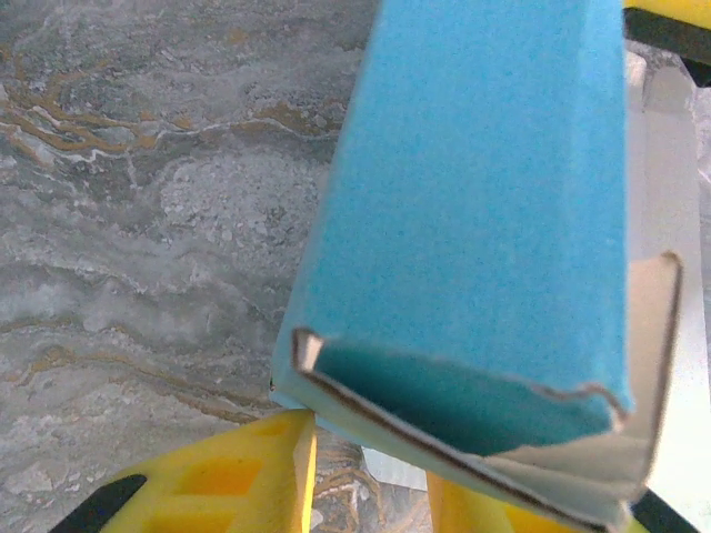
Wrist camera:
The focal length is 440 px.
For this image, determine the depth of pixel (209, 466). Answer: 7.0 cm.
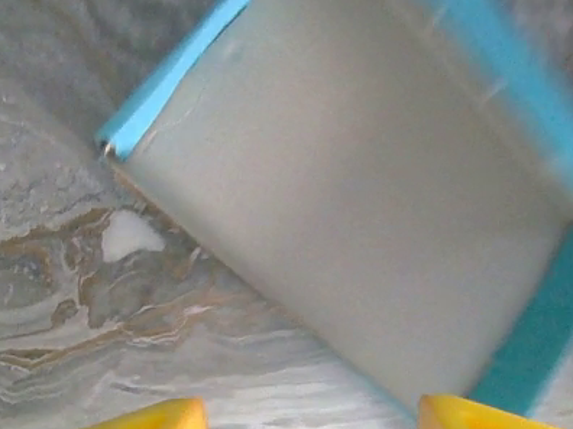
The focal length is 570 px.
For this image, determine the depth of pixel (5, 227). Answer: 19.2 cm.
